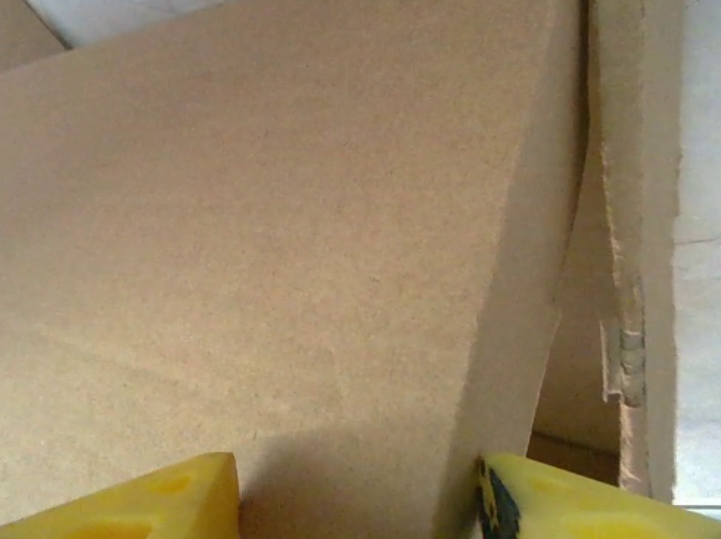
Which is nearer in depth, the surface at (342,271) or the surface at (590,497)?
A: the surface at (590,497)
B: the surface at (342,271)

A: the surface at (590,497)

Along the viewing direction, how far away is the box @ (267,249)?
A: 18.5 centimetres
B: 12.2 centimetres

B: 12.2 centimetres

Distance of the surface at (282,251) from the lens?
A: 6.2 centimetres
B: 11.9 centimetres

B: 11.9 centimetres

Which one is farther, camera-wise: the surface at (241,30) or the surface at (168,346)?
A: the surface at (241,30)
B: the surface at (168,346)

A: the surface at (241,30)

